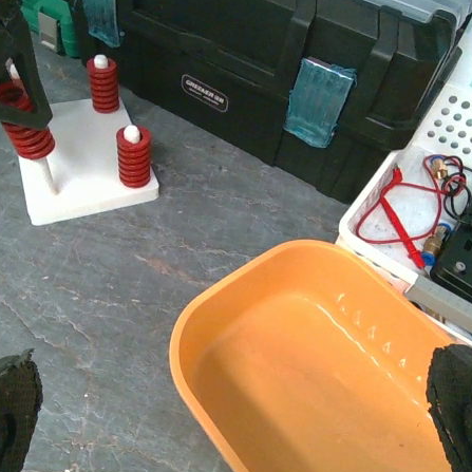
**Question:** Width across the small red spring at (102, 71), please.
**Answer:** 0.028 metres

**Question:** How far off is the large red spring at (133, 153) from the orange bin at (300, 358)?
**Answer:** 0.218 metres

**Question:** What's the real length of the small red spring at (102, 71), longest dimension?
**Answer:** 0.059 metres

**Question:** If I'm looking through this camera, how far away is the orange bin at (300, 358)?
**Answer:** 0.314 metres

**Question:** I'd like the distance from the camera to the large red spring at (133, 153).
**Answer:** 0.356 metres

